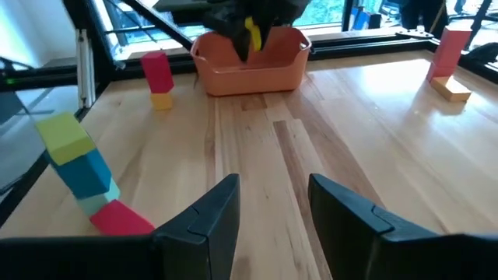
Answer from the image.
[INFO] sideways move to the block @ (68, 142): 15.9 cm to the left
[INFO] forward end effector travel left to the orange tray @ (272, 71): 34.5 cm
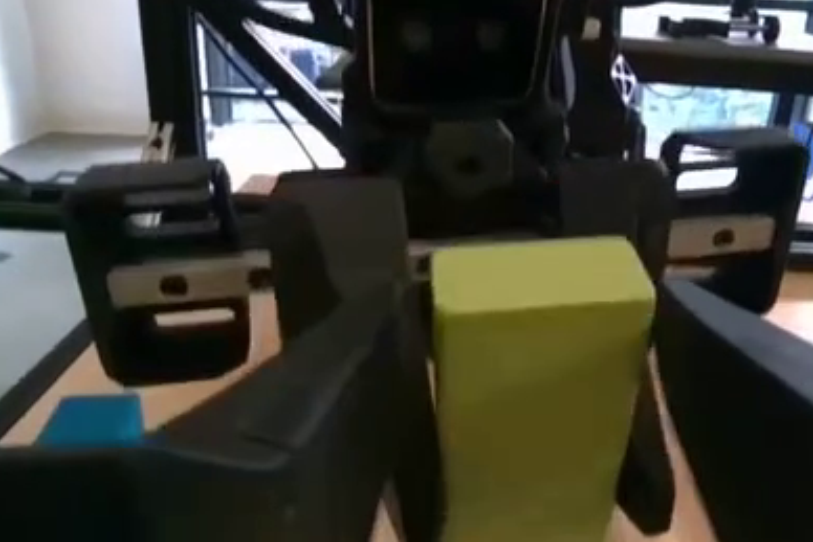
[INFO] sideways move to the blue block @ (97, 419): 15.6 cm to the left
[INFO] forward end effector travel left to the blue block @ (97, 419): 11.7 cm
